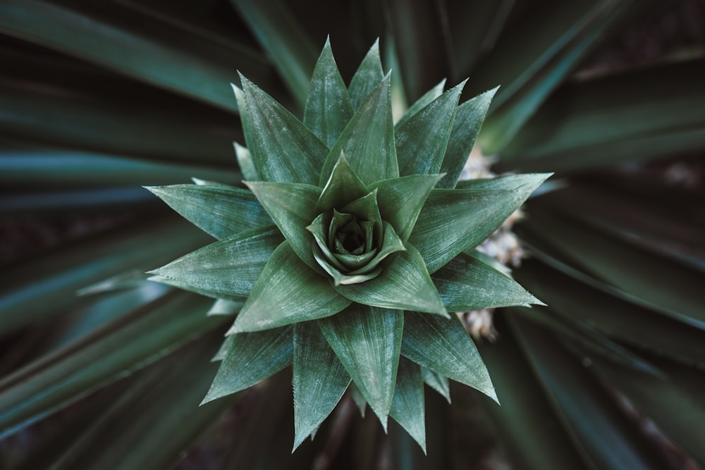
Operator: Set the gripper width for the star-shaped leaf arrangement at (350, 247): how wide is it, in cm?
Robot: 19.0 cm
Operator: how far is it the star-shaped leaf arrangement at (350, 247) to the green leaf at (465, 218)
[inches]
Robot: 2.4 in
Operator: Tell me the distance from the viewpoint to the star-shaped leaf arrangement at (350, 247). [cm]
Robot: 36.1 cm
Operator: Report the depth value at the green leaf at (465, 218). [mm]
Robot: 328 mm
